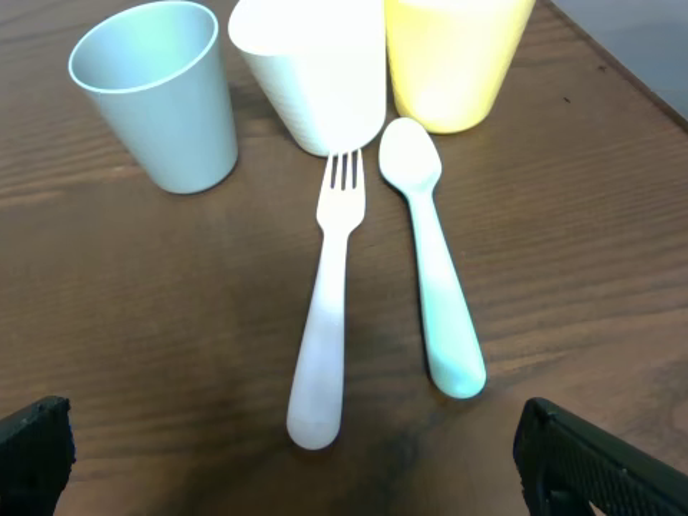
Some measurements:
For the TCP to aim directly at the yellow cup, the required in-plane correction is seventy-seven millimetres to the right and seventy millimetres up.
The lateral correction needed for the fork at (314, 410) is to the right.
